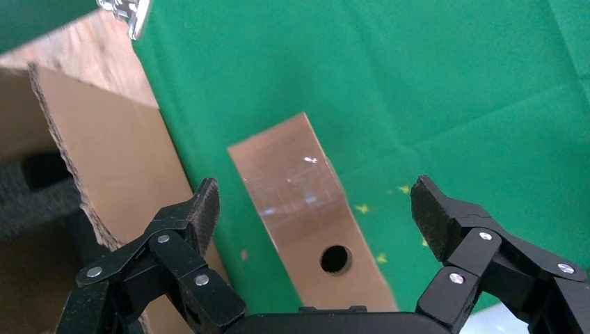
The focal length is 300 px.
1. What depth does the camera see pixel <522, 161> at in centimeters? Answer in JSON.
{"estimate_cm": 42.5}
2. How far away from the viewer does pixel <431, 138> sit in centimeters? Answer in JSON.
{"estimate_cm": 41.6}
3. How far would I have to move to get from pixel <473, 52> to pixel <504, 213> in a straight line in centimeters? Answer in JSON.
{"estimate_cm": 23.2}
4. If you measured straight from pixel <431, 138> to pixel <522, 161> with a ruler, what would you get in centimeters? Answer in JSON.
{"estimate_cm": 13.9}
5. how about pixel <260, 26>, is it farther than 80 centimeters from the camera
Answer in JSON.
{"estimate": false}
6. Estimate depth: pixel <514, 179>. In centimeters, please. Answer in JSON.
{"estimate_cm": 42.7}
